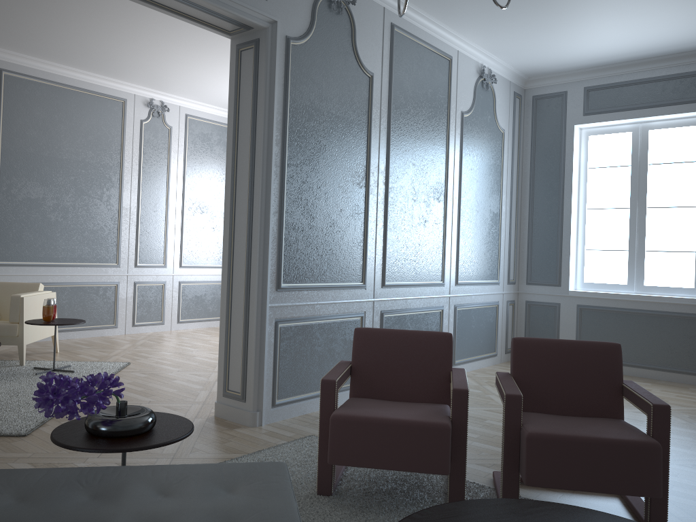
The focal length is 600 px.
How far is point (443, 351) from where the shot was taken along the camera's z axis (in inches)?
105

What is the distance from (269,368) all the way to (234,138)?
1.31 m

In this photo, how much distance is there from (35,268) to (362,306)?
3684 millimetres

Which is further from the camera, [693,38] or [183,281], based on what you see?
[183,281]

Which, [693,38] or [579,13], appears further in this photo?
[693,38]

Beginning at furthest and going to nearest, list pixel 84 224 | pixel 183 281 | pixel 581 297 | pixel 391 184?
pixel 183 281, pixel 84 224, pixel 581 297, pixel 391 184

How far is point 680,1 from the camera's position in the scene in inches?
159

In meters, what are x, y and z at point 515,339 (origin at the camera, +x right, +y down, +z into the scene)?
(0.72, 0.38, 2.60)

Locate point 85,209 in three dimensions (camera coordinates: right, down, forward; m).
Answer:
(-2.73, -0.42, 6.27)

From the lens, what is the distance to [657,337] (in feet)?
16.8

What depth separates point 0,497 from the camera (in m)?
1.39

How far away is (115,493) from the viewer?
4.69ft

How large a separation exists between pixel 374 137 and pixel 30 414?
266cm

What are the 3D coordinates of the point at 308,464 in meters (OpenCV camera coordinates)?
(-0.18, 0.96, 2.70)

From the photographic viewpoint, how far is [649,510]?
2137 millimetres

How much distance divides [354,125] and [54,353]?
2.81 meters

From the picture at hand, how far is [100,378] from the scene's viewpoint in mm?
1791

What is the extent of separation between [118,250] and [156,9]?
3960 millimetres

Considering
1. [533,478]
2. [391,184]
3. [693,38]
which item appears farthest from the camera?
[693,38]

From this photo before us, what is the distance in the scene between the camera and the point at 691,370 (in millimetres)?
4952

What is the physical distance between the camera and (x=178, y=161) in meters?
7.13

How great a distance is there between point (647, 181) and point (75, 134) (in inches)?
218

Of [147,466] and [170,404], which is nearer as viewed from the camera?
[147,466]
